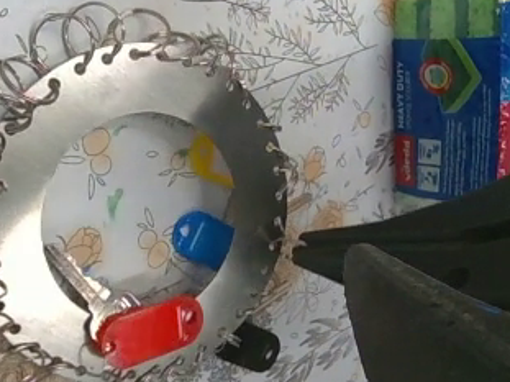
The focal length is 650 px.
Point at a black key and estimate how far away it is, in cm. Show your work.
Location: (248, 350)
Edge pixels: (241, 368), (258, 327)
Size in pixels = √((258 - 241)² + (368 - 327)²) = 44 px
True size ≈ 2.2 cm
Depth = focal length · true size / size in pixels = 650 · 2.2 / 44 = 32.5 cm
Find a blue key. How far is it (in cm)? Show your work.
Location: (204, 238)
Edge pixels: (173, 225), (226, 251)
Size in pixels = √((226 - 173)² + (251 - 225)²) = 59 px
True size ≈ 2.7 cm
Depth = focal length · true size / size in pixels = 650 · 2.7 / 59 = 29.7 cm
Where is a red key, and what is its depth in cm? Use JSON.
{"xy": [150, 328], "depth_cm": 26.3}
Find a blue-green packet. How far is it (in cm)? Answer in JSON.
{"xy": [469, 61], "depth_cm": 32.7}
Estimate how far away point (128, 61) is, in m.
0.252
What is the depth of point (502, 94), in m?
0.319
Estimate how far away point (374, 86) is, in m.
0.359
